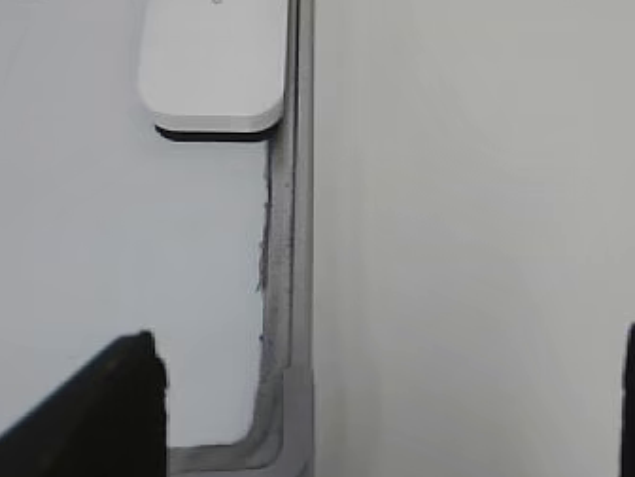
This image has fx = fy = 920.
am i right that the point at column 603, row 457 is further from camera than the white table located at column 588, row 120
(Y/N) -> N
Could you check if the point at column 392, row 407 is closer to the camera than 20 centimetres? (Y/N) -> N
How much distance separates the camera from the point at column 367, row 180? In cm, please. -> around 40.4 centimetres
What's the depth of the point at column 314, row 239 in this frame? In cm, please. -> around 38.8 centimetres
